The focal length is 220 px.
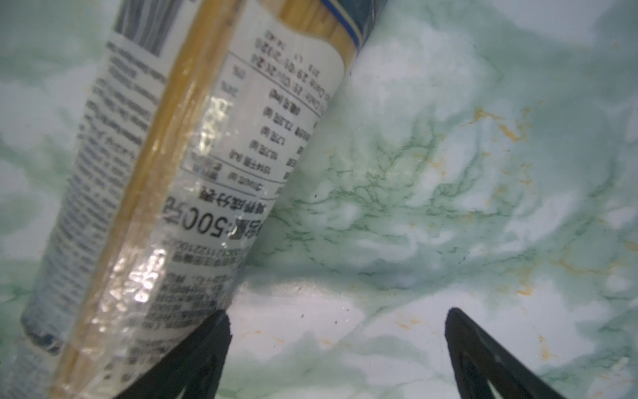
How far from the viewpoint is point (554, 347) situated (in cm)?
12.9

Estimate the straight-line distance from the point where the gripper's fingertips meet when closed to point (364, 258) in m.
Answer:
0.03

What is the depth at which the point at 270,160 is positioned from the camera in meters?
0.07

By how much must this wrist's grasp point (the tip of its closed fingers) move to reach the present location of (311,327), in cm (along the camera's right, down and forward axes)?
(-1.2, 1.5, 2.3)

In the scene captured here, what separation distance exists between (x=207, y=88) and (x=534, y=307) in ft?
0.59

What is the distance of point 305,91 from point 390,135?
47mm

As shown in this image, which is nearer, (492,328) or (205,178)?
(205,178)

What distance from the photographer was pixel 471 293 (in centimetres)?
11.9

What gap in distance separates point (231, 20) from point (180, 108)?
27 millimetres

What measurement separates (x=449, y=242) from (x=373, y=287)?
0.04 metres

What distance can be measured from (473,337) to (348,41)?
102 millimetres

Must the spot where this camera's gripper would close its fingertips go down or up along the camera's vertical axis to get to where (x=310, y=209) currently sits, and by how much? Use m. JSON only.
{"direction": "up", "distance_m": 0.043}

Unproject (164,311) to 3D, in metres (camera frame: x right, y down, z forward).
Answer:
(-0.058, 0.037, 0.076)

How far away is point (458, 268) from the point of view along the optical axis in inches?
4.56

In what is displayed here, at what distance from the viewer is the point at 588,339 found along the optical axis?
0.13 metres

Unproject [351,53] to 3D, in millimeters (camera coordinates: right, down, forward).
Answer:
(5, -46, 79)

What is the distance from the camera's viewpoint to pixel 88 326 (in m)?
0.07

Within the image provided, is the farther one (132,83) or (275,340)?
(275,340)

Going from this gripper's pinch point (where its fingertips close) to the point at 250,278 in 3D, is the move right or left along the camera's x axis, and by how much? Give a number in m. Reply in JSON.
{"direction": "left", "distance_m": 0.041}

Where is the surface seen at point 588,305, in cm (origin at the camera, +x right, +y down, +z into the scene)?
(14.2, 5.9, 12.5)

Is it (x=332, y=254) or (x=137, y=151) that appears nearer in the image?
(x=137, y=151)

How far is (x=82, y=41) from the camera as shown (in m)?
0.09

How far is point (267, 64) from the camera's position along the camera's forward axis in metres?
0.06

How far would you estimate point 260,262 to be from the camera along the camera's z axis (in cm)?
10.9

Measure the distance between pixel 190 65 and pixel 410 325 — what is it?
14.1cm
